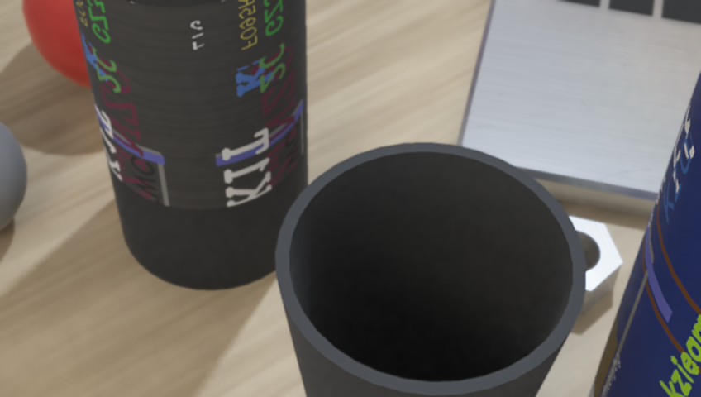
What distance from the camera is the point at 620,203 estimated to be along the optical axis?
1.249 ft

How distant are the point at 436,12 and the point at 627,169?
0.341 ft

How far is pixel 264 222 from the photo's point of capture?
13.65 inches

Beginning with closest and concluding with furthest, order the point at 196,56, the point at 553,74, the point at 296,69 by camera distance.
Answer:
the point at 196,56
the point at 296,69
the point at 553,74

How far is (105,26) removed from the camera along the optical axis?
287 millimetres

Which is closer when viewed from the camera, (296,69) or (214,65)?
(214,65)

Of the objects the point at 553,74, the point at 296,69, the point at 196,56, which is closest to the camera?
the point at 196,56

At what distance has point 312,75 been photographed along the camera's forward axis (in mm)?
423

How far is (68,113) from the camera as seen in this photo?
0.409 metres

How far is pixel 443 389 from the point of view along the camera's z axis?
0.240 metres

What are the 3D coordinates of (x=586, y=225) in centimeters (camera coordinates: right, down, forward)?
(7.2, 0.8, 36.5)

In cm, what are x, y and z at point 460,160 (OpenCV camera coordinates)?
(2.6, -0.9, 28.0)

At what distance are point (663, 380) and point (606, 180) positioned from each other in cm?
13.9

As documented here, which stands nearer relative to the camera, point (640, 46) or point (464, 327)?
point (464, 327)

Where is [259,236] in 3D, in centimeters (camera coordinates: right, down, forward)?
(-2.7, 1.1, 35.0)

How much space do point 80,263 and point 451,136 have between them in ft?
0.428

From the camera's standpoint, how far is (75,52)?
38.1 centimetres

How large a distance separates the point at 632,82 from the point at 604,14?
3.4 centimetres

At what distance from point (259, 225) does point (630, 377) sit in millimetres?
126

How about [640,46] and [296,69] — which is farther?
[640,46]

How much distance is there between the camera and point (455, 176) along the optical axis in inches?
11.18

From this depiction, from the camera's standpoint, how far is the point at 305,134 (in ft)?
1.132

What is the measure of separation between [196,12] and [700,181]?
0.124 m
